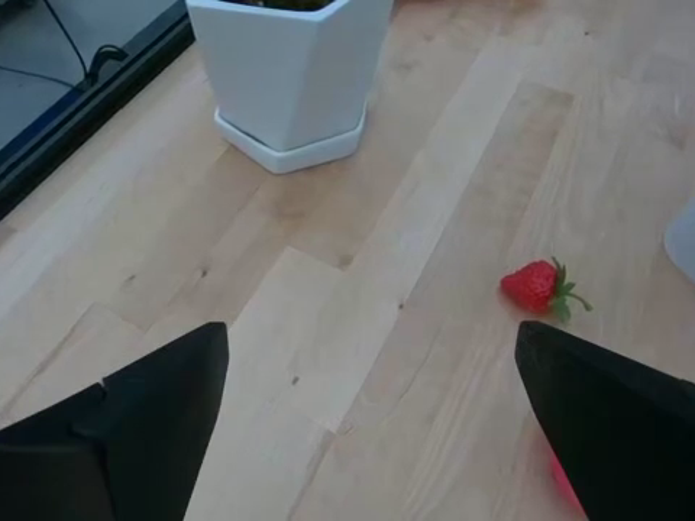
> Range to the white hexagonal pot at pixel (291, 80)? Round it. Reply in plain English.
Approximately 12 inches.
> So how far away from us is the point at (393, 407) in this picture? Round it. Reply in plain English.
Roughly 11 inches.
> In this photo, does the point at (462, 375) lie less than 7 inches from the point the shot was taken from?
no
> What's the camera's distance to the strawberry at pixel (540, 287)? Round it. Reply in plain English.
Approximately 12 inches.
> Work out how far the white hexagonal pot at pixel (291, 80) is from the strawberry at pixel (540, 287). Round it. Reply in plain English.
Just about 8 inches.
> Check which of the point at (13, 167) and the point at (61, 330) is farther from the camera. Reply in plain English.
It would be the point at (13, 167).
